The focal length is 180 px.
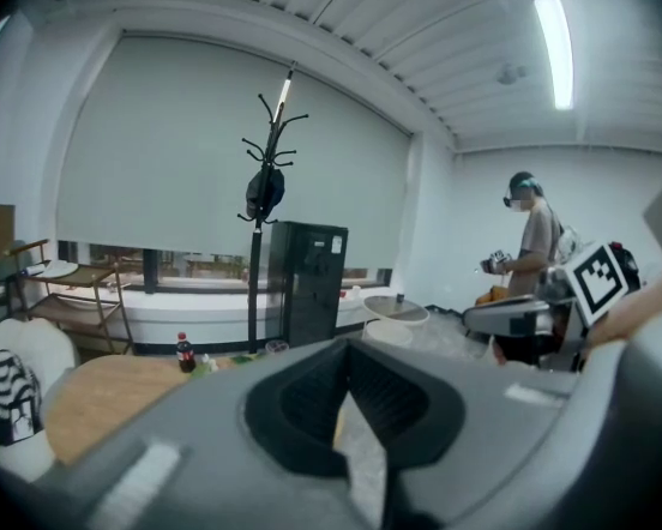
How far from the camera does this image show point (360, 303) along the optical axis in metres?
1.805

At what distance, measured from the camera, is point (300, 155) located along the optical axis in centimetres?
132.9

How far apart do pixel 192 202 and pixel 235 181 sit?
338mm

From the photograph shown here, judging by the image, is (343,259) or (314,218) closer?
(343,259)

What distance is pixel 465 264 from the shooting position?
2.270 m

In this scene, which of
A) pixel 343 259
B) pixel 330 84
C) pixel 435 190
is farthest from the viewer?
pixel 435 190

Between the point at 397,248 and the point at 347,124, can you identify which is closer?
the point at 347,124

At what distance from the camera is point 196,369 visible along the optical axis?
0.513 m

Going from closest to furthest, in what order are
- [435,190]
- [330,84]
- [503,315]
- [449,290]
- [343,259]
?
[503,315], [343,259], [330,84], [435,190], [449,290]

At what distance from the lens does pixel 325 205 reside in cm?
155.8

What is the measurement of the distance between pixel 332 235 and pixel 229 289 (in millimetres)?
1001

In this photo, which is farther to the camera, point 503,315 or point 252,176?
point 252,176

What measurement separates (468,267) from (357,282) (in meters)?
1.669

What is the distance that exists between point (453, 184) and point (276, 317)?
3.004 meters

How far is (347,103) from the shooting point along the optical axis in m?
1.389

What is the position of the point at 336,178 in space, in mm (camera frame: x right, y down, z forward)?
(45, -796, 1542)

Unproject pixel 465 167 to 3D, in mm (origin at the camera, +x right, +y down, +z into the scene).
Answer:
(2065, -1470, 2124)

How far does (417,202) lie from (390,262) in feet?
2.639

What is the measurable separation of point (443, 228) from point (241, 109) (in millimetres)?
2735

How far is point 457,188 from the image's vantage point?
7.460 feet

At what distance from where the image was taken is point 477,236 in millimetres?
2110

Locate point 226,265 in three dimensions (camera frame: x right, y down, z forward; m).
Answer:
(-0.872, 0.015, 1.400)

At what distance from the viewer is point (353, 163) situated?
1.591 meters
